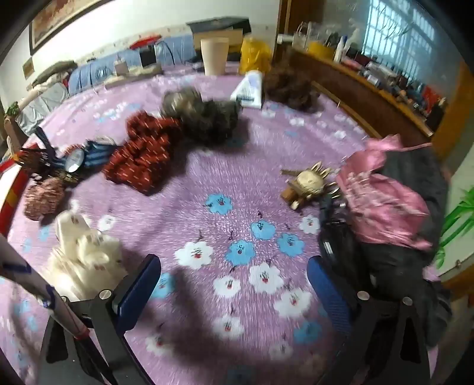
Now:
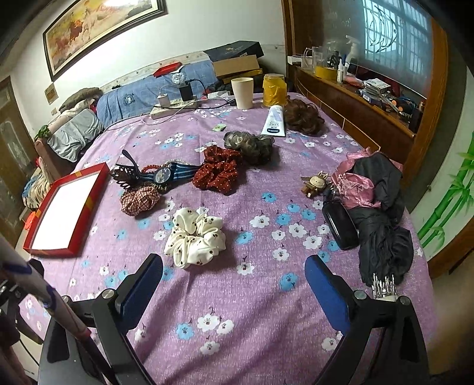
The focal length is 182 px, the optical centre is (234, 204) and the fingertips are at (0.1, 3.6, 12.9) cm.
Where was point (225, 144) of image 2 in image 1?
[162, 111]
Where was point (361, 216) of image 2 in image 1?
[388, 262]
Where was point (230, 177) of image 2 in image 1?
[154, 164]
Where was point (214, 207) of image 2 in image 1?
[124, 217]
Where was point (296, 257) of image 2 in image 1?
[258, 333]
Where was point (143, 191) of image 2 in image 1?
[45, 185]
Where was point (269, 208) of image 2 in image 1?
[215, 226]
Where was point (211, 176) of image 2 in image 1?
[128, 161]
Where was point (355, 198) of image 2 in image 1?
[385, 226]
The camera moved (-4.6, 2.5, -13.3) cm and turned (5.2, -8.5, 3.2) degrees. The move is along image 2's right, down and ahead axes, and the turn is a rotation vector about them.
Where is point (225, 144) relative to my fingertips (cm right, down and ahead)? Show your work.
Match in image 1: (162, 111)
Lens distortion: too large to triangulate
Estimated depth: about 33.2 cm
Right of the camera: about -1.6 cm
Down from the camera: about -11.3 cm
From the fingertips = (right, down, depth) - fingertips = (-1.6, -11.3, 33.2) - (0.1, 3.6, 12.9) = (-1.7, -14.9, 20.3) cm
Between the fingers? no
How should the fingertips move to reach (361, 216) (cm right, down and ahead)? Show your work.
Match in image 1: (388, 262)
Lens distortion: too large to triangulate
Estimated depth: about 20.1 cm
Right of the camera: about 17.2 cm
Down from the camera: about 1.7 cm
From the fingertips = (right, down, depth) - fingertips = (17.2, 1.7, 20.1) - (0.1, 3.6, 12.9) = (17.1, -1.9, 7.2) cm
Between the fingers? no
